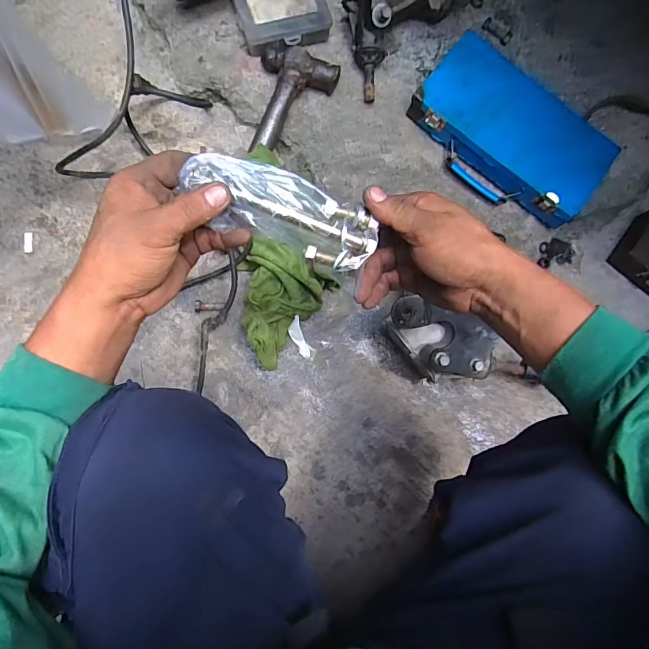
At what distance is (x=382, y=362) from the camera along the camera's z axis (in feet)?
2.192

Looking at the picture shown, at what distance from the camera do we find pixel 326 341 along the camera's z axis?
26.16 inches

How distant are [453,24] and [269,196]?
66.5 cm

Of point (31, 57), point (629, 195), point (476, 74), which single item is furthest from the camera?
point (629, 195)

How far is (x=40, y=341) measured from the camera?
0.930ft

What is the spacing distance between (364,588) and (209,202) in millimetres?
591

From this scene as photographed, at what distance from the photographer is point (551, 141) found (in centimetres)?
66.9

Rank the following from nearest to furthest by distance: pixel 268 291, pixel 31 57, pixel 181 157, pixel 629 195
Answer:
pixel 181 157
pixel 31 57
pixel 268 291
pixel 629 195

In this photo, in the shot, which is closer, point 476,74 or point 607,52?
point 476,74

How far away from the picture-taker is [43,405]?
0.274 meters

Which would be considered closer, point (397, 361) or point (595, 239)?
point (397, 361)

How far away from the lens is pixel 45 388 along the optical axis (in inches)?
10.90

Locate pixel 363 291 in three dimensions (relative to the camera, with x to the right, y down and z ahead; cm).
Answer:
(3.2, -2.8, 35.2)

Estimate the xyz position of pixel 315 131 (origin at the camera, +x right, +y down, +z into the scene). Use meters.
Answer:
(-0.014, -0.310, 0.681)

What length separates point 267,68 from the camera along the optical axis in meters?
0.666

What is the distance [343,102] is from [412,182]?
0.557 feet

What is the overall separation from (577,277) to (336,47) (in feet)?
1.844

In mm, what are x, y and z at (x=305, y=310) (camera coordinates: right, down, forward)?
(-27, -21, 624)

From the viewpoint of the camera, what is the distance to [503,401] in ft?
2.204

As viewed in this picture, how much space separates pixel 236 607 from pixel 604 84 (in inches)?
38.52

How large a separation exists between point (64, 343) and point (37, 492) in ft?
0.312

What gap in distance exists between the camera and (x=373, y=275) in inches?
14.17
